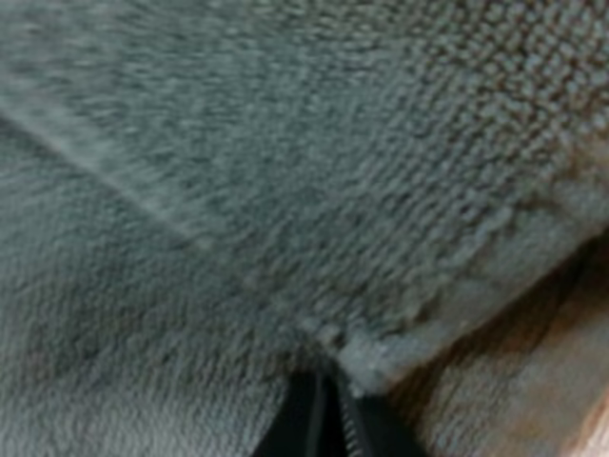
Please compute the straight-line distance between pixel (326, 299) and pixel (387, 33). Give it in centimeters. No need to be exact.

6

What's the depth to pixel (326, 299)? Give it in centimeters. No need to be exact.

13

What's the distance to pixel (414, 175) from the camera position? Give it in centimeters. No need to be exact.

12

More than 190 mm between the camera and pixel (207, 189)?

No

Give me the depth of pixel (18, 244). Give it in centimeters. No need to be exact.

13

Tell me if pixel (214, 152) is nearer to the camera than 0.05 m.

No

